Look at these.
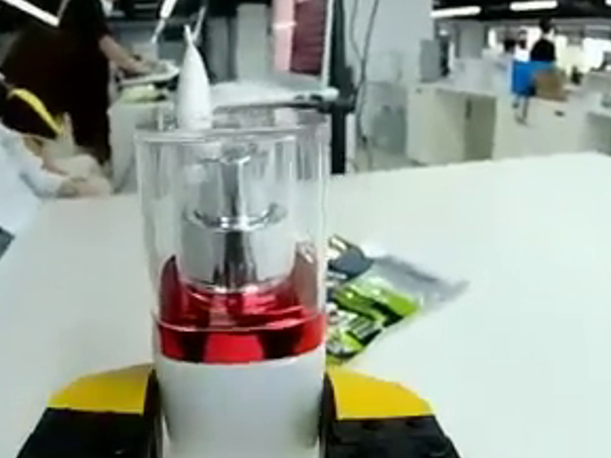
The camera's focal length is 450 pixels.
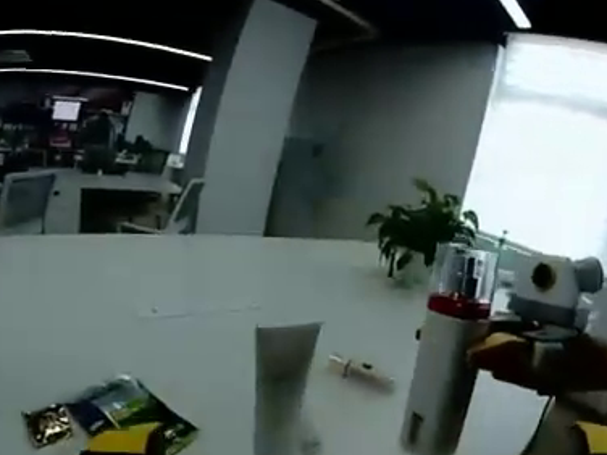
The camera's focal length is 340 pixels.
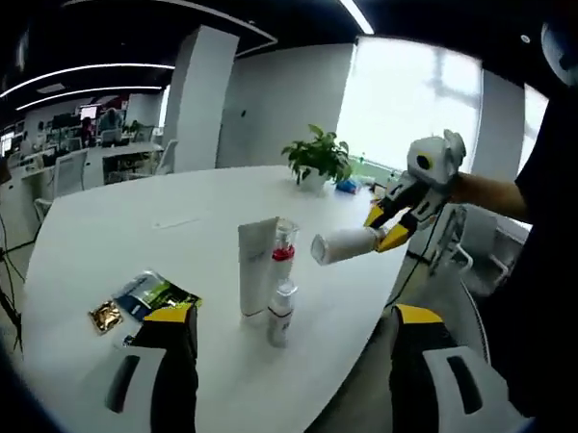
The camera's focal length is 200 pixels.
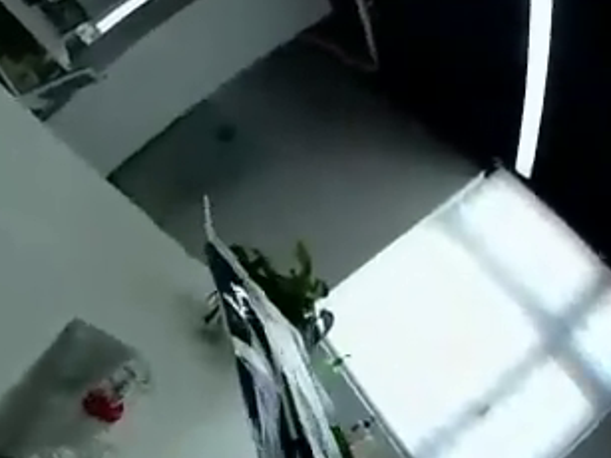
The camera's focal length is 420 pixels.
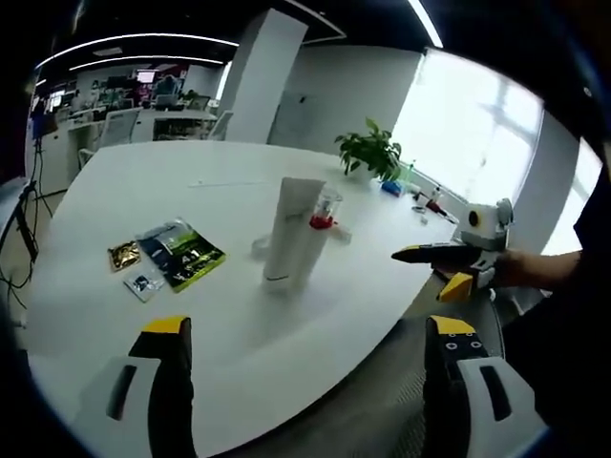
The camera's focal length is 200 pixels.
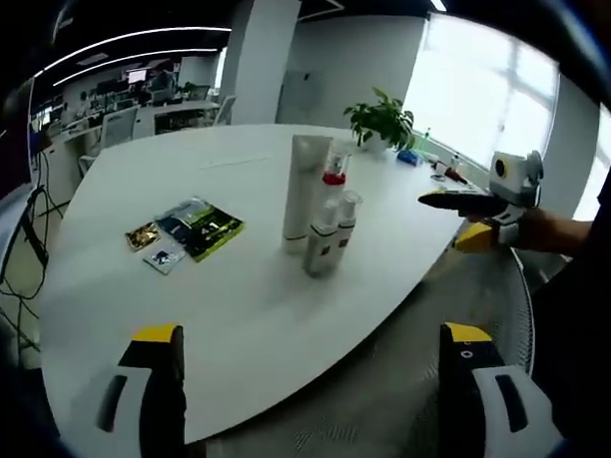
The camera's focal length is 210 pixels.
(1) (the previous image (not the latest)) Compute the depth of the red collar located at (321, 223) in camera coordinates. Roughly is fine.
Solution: Approximately 28 centimeters
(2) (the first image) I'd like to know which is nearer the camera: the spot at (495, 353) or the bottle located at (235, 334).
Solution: The bottle located at (235, 334)
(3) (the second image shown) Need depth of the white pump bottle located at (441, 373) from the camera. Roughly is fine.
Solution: Approximately 19 centimeters
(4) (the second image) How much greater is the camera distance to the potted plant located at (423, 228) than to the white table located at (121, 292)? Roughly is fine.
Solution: Approximately 39 centimeters
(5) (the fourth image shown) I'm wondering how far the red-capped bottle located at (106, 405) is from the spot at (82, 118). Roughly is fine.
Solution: Approximately 292 centimeters
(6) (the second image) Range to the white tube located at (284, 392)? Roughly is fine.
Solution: Approximately 27 centimeters
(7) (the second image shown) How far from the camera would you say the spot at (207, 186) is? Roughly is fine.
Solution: Approximately 298 centimeters
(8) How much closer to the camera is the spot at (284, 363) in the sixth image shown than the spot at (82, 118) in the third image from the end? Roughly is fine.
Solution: 244 centimeters
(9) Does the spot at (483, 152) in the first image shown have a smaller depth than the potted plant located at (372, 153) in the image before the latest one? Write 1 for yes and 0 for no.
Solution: 0
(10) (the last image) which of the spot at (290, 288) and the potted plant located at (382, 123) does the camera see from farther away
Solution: The potted plant located at (382, 123)
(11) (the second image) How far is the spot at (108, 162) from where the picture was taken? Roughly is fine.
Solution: Approximately 322 centimeters
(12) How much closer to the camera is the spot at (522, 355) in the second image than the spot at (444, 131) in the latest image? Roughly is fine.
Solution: 162 centimeters
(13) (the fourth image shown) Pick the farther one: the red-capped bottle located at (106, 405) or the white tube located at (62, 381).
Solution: The red-capped bottle
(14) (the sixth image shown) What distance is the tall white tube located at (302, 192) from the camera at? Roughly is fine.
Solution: Approximately 27 centimeters
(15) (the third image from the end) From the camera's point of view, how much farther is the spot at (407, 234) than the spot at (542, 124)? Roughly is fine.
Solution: Approximately 73 centimeters
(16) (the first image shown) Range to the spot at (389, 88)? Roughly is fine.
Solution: Approximately 431 centimeters
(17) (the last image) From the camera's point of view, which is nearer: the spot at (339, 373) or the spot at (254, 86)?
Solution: The spot at (339, 373)
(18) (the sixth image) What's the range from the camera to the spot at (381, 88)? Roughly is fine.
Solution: Approximately 214 centimeters
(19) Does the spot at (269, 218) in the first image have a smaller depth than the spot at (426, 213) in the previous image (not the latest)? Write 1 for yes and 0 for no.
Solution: 1
